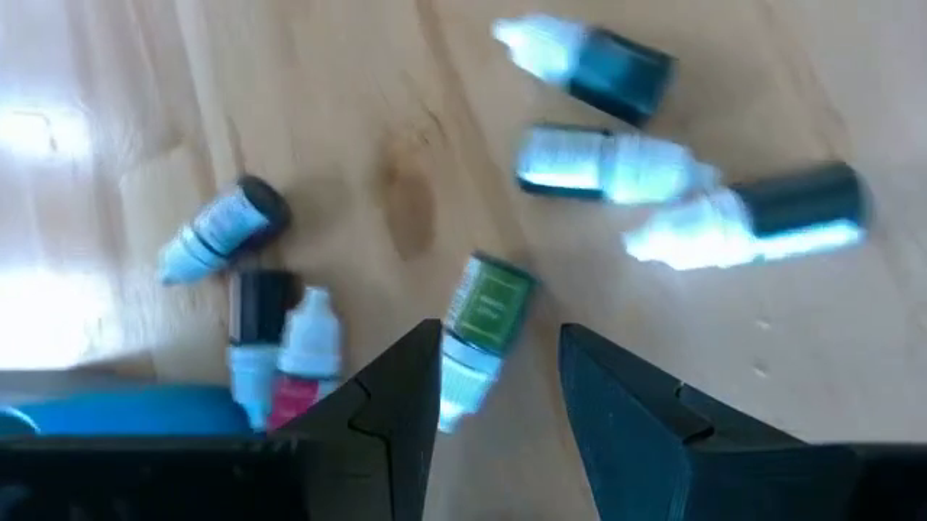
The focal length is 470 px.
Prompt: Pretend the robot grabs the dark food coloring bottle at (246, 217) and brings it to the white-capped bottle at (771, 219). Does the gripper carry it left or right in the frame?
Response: Right

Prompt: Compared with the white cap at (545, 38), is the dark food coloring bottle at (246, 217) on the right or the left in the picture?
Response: Left

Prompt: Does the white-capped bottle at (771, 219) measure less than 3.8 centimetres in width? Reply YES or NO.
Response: YES

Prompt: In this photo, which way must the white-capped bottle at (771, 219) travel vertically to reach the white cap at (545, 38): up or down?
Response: Up

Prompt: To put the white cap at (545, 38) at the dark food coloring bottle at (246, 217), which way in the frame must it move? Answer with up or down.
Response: Down

